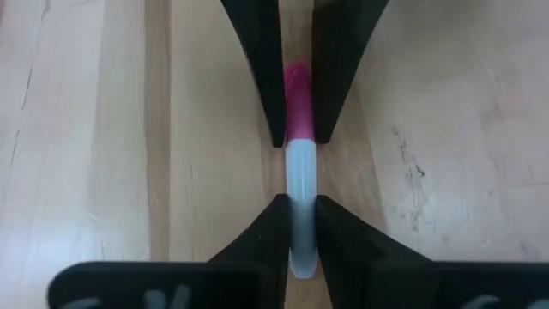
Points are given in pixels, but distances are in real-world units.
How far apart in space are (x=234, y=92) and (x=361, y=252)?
0.10 meters

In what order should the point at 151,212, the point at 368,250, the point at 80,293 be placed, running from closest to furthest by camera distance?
1. the point at 80,293
2. the point at 368,250
3. the point at 151,212

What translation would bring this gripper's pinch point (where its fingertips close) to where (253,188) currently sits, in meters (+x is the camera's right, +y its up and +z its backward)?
(-0.020, 0.005, -0.008)

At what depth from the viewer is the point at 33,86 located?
0.16 meters

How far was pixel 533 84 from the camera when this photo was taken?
10.9cm

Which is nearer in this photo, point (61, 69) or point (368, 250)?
point (368, 250)

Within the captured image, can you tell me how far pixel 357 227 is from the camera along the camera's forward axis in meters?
0.08

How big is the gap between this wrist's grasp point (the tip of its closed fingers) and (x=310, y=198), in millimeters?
8

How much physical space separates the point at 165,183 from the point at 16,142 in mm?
94

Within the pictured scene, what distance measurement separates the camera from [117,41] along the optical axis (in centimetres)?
15.5

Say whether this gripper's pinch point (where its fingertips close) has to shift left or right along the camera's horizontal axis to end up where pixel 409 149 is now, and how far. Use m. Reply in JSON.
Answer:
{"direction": "right", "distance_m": 0.043}

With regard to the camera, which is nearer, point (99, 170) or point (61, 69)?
point (99, 170)

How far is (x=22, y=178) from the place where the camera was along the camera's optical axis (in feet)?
0.46

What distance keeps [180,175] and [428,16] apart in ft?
0.44

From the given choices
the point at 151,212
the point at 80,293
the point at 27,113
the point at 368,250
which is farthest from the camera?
the point at 27,113

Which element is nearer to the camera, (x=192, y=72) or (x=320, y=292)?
(x=320, y=292)

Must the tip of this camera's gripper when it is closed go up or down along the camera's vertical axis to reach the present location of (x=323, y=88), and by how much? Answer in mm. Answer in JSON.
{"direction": "up", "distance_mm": 42}

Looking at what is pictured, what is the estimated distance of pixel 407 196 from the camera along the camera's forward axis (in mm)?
106

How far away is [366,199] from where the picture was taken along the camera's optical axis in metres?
0.11

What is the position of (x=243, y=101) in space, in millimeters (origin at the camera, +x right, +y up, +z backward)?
(-15, 25, -130)

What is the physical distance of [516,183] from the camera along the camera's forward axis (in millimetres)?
100

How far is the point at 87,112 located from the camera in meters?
0.14

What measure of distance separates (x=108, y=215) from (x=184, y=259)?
0.04 m

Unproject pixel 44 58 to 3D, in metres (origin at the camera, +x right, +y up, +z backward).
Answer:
(-0.136, 0.057, -0.162)

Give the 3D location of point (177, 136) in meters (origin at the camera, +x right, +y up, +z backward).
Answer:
(-0.046, 0.009, -0.131)

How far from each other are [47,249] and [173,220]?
6.4cm
